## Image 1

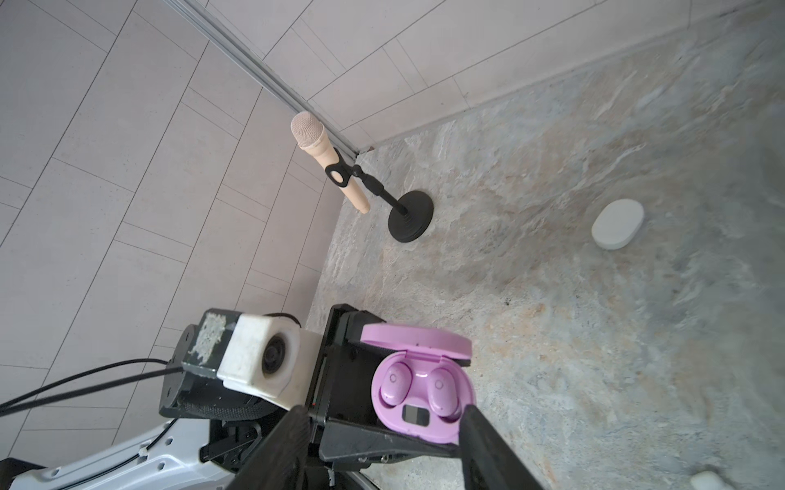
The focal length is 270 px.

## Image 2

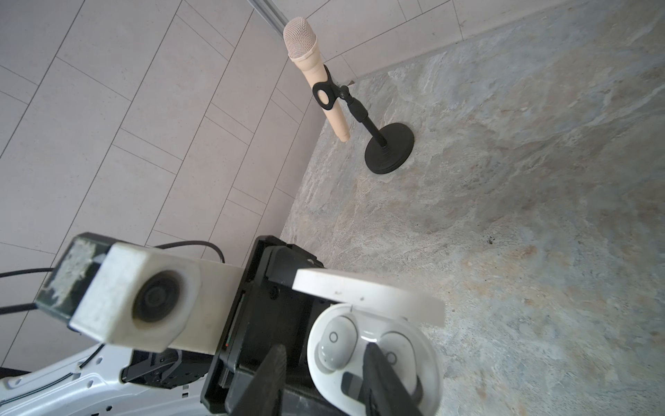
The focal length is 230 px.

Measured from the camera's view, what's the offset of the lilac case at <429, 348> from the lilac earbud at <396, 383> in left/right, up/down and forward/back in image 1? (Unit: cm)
Right 1.5 cm, up 2.1 cm, back 1.3 cm.
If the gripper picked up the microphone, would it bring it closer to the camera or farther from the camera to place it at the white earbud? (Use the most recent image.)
Closer.
